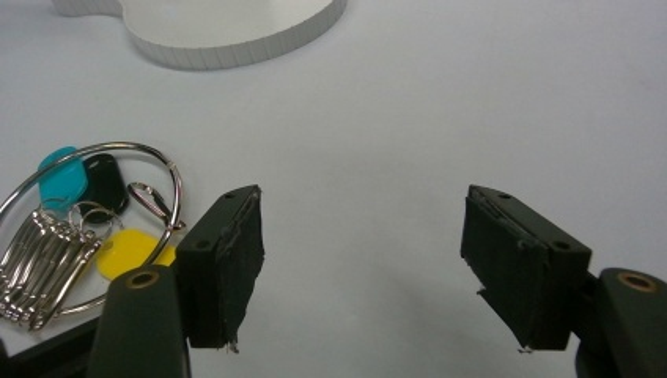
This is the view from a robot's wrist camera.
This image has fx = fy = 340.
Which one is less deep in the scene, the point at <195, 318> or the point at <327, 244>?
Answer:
point at <195, 318>
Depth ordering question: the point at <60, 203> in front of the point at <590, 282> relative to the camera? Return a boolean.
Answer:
False
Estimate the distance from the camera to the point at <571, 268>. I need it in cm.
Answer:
6.5
